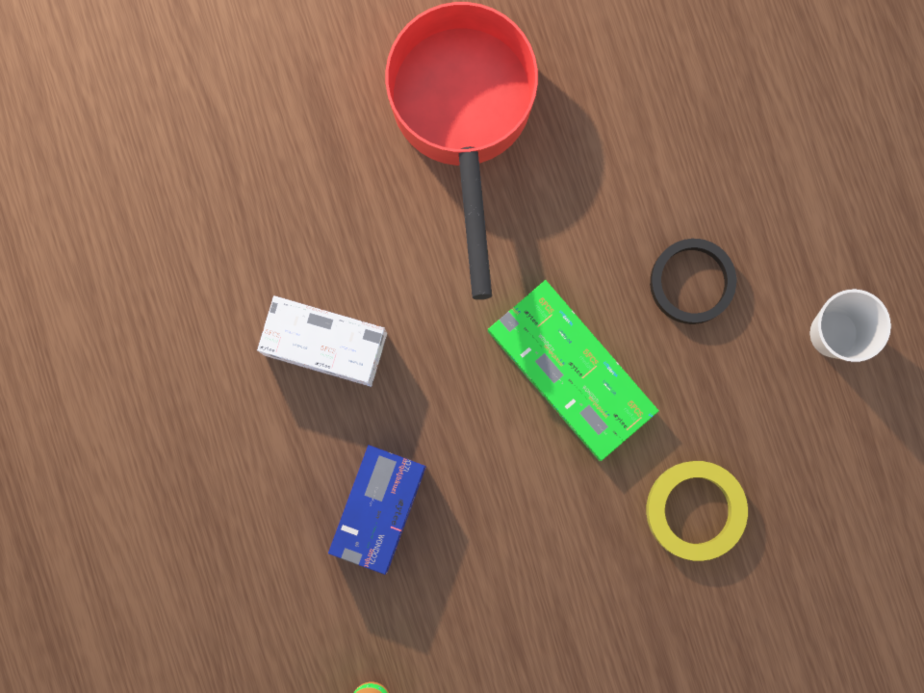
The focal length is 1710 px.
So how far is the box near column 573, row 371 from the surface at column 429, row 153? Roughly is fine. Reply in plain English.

The real-world distance between the box near column 573, row 371 and the surface at column 429, row 153 is approximately 0.3m.

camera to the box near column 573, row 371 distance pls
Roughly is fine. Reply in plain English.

Seen from the camera, the box near column 573, row 371 lies at a depth of 1.9m.

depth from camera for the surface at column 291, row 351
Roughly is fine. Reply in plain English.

By my estimate, the surface at column 291, row 351 is 1.9m from the camera.

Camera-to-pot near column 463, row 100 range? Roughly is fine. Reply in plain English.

The camera depth at the pot near column 463, row 100 is 2.0m.

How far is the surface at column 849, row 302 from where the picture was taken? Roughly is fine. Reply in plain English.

The surface at column 849, row 302 sits 1.9m from the camera.

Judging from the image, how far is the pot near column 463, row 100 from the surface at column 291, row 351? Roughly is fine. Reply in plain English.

The Euclidean distance from the pot near column 463, row 100 to the surface at column 291, row 351 measures 0.4m.

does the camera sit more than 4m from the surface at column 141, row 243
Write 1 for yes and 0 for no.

0

